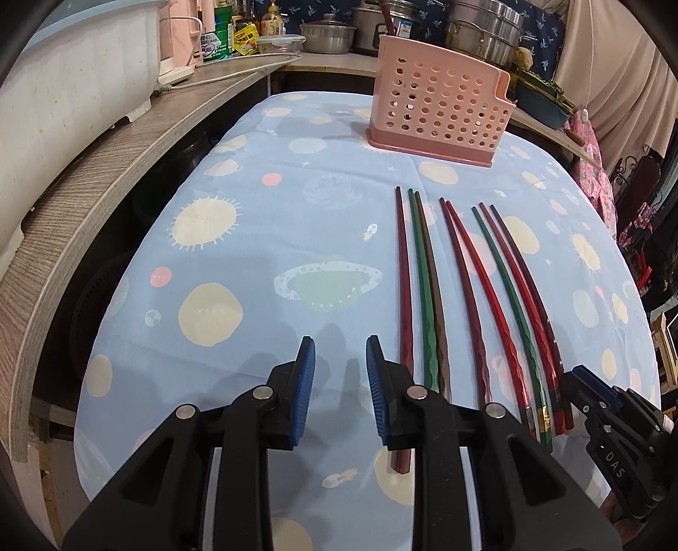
Who is nearer to the camera, the point at (195, 310) or the point at (422, 256)?
Answer:
the point at (195, 310)
Tell me the distance from the viewpoint to the point at (193, 83).
Answer:
286 millimetres
please estimate depth for the point at (484, 232)
Answer:
224 millimetres
Could you estimate how far the point at (271, 181) is from the camera?
Answer:
242 millimetres
